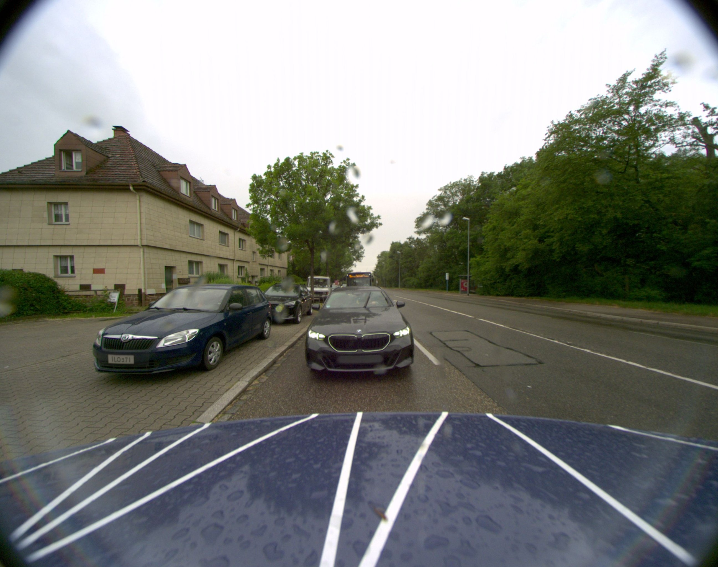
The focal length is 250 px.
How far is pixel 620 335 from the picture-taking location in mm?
7670

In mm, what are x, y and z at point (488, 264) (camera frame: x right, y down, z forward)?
(15928, -2691, 31318)

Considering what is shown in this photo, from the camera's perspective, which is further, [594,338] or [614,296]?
[614,296]

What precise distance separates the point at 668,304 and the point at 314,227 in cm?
1837

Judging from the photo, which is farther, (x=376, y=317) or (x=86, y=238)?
(x=86, y=238)

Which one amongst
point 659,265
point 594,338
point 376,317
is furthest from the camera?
point 659,265

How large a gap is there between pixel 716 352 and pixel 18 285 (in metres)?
22.5

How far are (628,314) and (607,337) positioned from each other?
7936 millimetres

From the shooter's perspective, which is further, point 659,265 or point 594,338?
point 659,265

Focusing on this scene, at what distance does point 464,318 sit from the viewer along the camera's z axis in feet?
36.2

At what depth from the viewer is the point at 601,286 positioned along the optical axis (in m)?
18.9

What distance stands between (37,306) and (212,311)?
1130 cm

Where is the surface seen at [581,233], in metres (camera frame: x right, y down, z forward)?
(13.18, -3.12, 15.00)

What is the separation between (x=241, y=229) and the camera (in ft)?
75.6

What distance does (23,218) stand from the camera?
41.0ft

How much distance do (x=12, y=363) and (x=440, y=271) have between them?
48.8 m

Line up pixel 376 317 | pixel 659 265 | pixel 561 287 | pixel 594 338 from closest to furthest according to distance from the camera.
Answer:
1. pixel 376 317
2. pixel 594 338
3. pixel 659 265
4. pixel 561 287

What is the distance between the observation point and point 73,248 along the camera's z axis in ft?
41.9

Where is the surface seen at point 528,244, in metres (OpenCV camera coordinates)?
(13.51, -3.40, 20.28)

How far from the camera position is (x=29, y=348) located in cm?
618

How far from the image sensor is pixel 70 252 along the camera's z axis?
12.7 meters

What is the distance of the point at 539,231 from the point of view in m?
21.5

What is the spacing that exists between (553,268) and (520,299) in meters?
3.85
